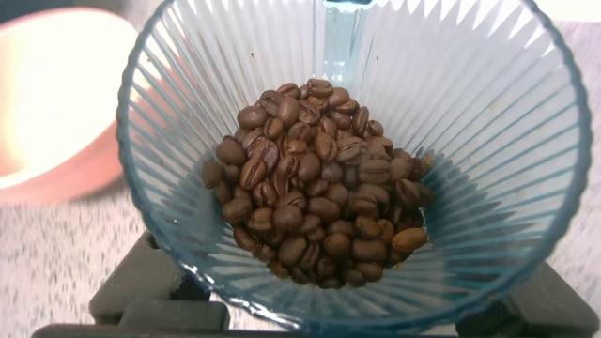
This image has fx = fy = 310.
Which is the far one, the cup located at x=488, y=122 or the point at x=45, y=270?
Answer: point at x=45, y=270
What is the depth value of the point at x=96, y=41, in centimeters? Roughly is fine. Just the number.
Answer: 23
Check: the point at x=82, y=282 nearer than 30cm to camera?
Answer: Yes.
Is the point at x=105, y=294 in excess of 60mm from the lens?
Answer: Yes.
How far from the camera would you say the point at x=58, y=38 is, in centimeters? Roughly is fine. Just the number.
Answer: 23
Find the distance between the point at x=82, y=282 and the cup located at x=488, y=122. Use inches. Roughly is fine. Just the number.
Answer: 10
